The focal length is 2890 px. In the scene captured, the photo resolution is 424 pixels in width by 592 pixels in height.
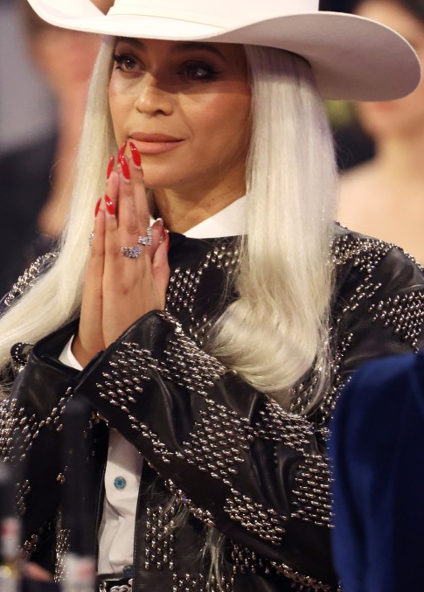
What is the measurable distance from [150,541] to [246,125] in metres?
0.93

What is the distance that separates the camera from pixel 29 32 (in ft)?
36.1

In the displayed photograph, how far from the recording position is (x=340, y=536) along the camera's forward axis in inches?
155

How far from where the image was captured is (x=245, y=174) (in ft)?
18.1

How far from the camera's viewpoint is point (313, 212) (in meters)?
5.41

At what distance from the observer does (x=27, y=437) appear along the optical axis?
16.7 feet

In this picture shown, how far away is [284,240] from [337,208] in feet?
1.07

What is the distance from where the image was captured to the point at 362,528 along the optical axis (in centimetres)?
391

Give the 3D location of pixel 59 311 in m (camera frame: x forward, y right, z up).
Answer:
(5.45, -0.29, -0.03)

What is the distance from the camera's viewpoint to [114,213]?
5091 millimetres

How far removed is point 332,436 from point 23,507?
1207 millimetres

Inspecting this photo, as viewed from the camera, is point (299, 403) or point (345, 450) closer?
point (345, 450)

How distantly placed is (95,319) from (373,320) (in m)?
0.50

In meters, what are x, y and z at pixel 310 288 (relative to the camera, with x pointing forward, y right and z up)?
(5.20, 0.18, 0.01)

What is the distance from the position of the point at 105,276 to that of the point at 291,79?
0.68 metres

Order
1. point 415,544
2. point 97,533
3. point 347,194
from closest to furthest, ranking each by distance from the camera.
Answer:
point 415,544, point 97,533, point 347,194

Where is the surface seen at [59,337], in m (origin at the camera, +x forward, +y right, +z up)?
(5.26, -0.28, -0.07)

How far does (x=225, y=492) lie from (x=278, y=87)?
983 mm

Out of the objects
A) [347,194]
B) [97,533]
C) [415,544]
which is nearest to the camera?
[415,544]

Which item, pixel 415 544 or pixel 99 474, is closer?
pixel 415 544

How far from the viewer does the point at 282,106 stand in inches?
213

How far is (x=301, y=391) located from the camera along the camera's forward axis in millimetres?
5067

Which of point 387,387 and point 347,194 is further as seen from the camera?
point 347,194
